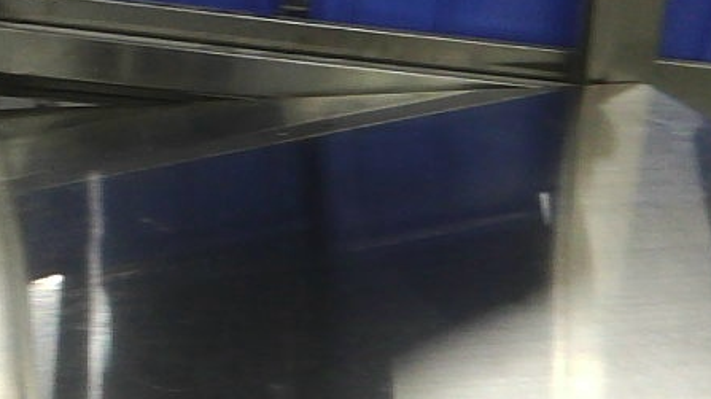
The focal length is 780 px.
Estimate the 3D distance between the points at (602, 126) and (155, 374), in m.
0.578
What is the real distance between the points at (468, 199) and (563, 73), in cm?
17.1
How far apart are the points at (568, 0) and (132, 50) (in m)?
0.437
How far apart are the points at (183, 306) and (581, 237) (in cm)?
56.8
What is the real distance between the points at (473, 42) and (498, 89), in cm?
5.5
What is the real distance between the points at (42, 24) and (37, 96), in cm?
8.8
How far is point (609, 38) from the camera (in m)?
0.748
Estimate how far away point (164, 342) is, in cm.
34.8
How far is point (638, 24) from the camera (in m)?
0.736
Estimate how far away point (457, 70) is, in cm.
79.1
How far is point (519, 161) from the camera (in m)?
0.855
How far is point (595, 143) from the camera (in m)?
0.795
